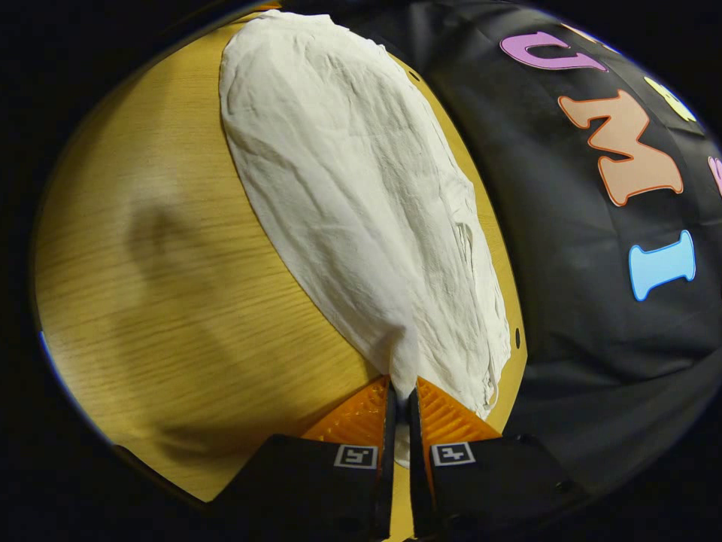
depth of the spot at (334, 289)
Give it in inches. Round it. about 4 inches
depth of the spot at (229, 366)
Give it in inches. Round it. about 3 inches
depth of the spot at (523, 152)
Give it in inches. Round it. about 18 inches
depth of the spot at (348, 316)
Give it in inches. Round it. about 5 inches
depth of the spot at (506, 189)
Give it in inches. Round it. about 21 inches
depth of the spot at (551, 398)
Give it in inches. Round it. about 21 inches
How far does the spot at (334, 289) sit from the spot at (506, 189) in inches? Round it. about 26 inches
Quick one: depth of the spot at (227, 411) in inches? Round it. about 3 inches
